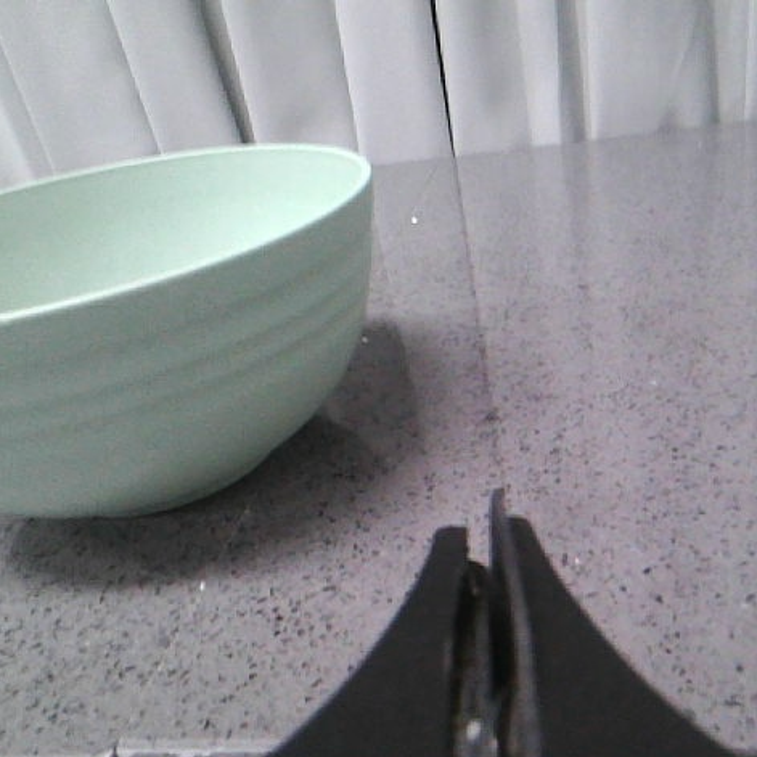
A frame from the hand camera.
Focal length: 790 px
<question>In the wrist image, what vertical offset does the bowl located at (163,306) have from the end effector's pointing axis?</question>
<answer>up: 14 mm</answer>
<question>Before grasping the bowl located at (163,306), should you move the gripper right? Write 1 for yes and 0 for no.</question>
<answer>0</answer>
<question>how much further does the gripper need to advance to be level with the bowl located at (163,306)</question>
<answer>about 98 mm</answer>
